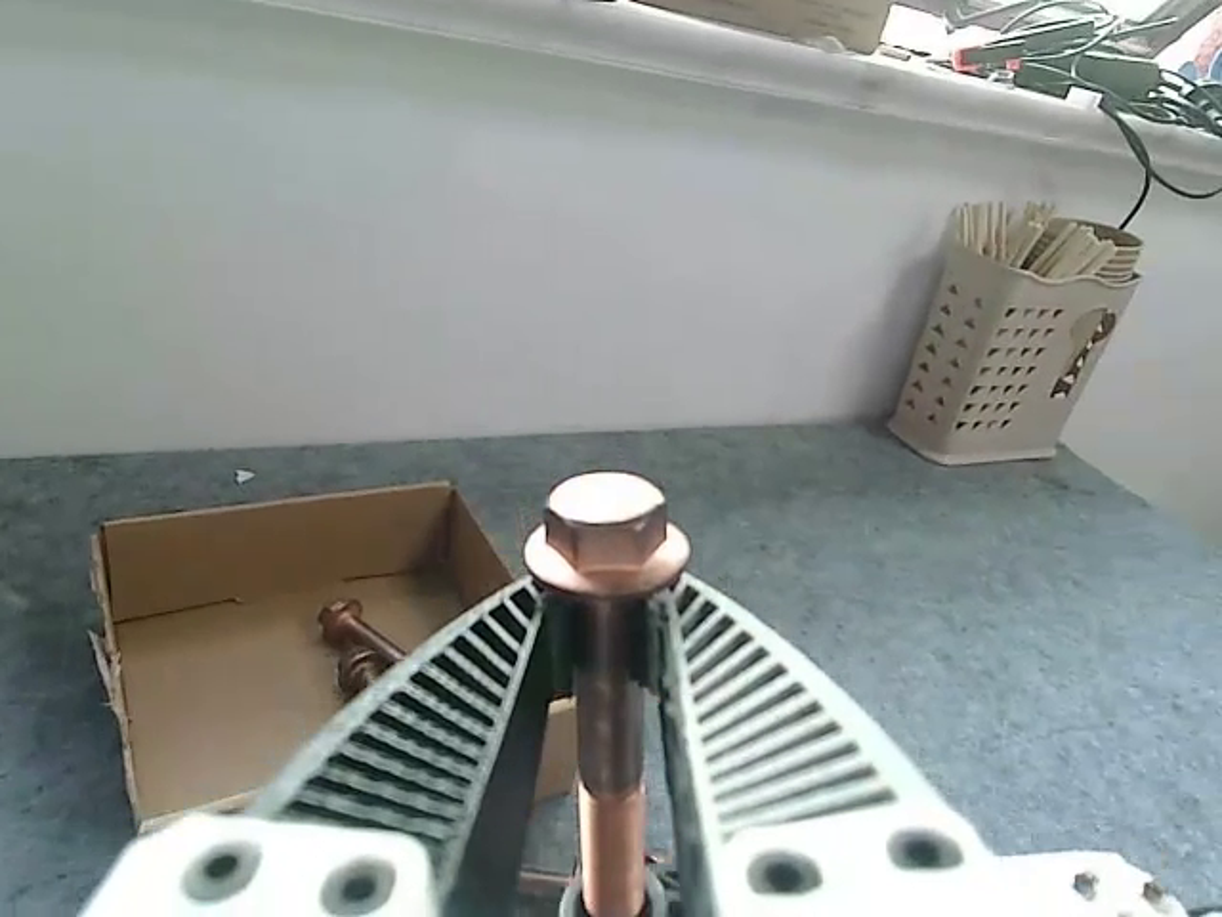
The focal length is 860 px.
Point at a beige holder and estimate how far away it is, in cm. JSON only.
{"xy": [1012, 344], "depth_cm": 62.7}
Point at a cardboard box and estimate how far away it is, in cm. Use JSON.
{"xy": [214, 660], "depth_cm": 36.2}
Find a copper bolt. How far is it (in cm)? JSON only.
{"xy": [340, 621], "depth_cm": 37.8}
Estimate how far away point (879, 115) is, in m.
0.56
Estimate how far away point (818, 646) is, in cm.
45.3
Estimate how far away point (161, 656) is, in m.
0.36
